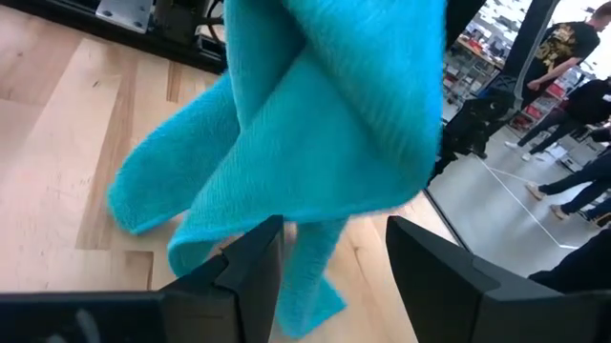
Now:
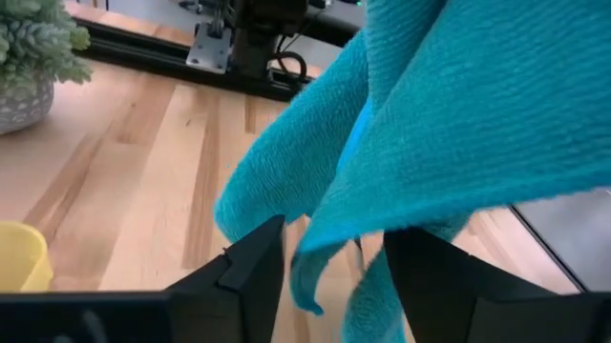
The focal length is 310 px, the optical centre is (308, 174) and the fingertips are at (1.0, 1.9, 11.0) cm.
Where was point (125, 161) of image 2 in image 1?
[5, 120]
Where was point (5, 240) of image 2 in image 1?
out of view
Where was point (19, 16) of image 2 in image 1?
out of view
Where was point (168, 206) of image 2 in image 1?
[63, 176]
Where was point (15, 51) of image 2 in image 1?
out of view
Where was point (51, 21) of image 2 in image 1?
out of view
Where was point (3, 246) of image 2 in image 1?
out of view
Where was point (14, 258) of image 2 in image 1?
out of view
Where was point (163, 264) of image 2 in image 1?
[51, 243]
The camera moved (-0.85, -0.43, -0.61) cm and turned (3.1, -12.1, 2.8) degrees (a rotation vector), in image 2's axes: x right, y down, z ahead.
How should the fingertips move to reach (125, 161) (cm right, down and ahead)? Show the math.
In image 1: (5, 120)
Lens distortion: small, but the point shifts too little to triangulate reliably
Depth ≈ 26.7 cm
Right of the camera = (x - centre x) × depth / focal length = (125 - 308) × 26.7 / 310 = -15.8 cm
Down from the camera = (y - centre y) × depth / focal length = (161 - 174) × 26.7 / 310 = -1.1 cm
From the fingertips = (right, down, depth) - fingertips = (-15.8, -1.1, 26.7) - (1.0, 1.9, 11.0) = (-16.8, -3.0, 15.7) cm
Between the fingers? no
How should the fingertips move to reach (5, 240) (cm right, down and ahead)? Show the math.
In image 1: out of view, so can't triangulate
Depth ≈ 13.4 cm
Right of the camera ≈ -13.3 cm
Down from the camera ≈ 2.9 cm
From the fingertips = (right, down, depth) - fingertips = (-13.3, 2.9, 13.4) - (1.0, 1.9, 11.0) = (-14.3, 1.0, 2.4) cm
Between the fingers? no
